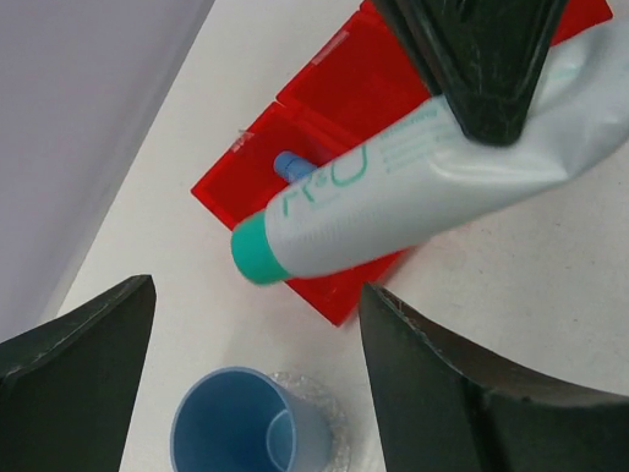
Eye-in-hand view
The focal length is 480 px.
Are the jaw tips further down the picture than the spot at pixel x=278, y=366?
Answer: No
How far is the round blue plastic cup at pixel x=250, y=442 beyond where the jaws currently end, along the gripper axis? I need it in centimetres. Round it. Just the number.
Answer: 4
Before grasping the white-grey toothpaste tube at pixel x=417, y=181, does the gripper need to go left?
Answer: No
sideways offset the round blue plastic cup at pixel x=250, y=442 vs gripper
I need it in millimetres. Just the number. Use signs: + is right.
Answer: -12
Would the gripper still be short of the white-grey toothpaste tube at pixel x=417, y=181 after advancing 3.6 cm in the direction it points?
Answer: No
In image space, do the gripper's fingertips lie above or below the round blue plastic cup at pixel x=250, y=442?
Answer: Above
